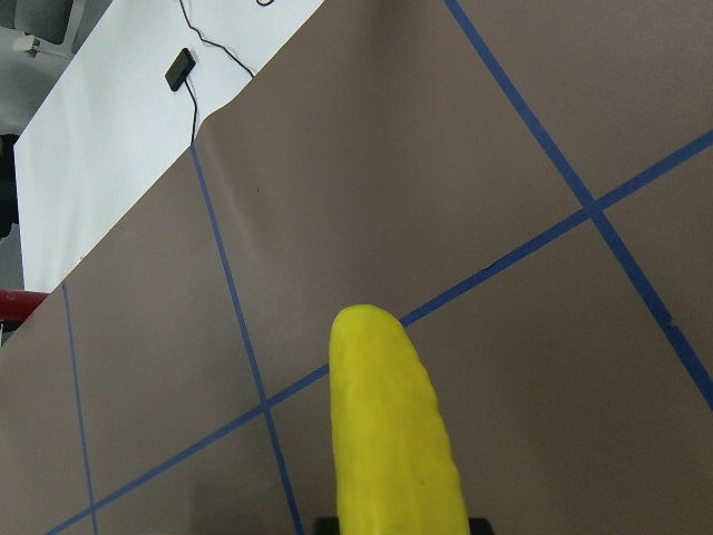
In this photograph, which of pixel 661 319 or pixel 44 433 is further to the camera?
pixel 44 433

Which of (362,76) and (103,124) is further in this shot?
(103,124)

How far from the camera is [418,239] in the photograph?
0.499m

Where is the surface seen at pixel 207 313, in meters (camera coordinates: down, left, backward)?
(0.063, 0.195, -0.675)

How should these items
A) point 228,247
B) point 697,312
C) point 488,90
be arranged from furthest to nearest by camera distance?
point 228,247
point 488,90
point 697,312

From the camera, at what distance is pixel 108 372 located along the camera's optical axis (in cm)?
80.1

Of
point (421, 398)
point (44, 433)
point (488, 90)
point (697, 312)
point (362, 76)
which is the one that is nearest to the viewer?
point (421, 398)

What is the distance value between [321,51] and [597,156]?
353 millimetres

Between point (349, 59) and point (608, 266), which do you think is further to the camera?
point (349, 59)

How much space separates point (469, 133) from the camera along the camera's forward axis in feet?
1.579

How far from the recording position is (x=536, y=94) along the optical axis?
448 millimetres

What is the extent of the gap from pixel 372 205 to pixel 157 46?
2.596ft

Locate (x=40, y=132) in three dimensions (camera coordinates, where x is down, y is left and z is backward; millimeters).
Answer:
(-361, 854, -1384)

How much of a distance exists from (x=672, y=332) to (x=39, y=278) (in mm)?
1330

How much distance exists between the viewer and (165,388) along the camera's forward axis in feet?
2.321

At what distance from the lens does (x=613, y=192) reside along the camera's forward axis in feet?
1.309

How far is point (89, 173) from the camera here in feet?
3.841

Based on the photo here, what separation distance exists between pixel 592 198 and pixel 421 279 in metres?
0.164

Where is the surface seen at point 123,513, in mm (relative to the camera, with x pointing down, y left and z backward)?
(352, 332, -728)

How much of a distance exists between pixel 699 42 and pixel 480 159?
18.1cm

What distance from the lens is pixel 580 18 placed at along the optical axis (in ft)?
1.421

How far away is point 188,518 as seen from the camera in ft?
2.107

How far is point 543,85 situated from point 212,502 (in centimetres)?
58.3
